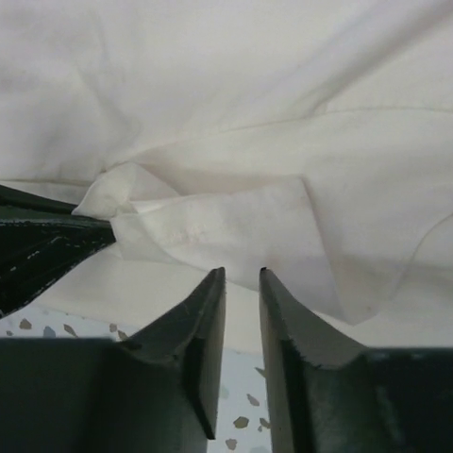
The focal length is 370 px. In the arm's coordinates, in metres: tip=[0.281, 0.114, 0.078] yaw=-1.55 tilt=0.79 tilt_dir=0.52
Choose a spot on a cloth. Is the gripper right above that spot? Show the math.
Cloth: pixel (341, 145)
Going straight down, the gripper lands at: (278, 253)
Error right in the picture ≈ 0.023 m
Error up in the picture ≈ 0.053 m
Picture right, in the arm's axes = (cos(yaw), sin(yaw)) = (cos(-1.55), sin(-1.55)) = (0.021, -1.000)
Picture up, in the arm's axes = (-sin(yaw), cos(yaw)) = (1.000, 0.021)
Move = error right × picture right + error up × picture up = 0.023 × (0.021, -1.000) + 0.053 × (1.000, 0.021) = (0.053, -0.022) m
Goal = tip + move = (0.281, 0.114) + (0.053, -0.022) = (0.334, 0.092) m
Distance to move = √(0.053² + (-0.022)²) = 0.057 m
Lined up (within 0.02 m)? 0.057 ≥ 0.02, so no
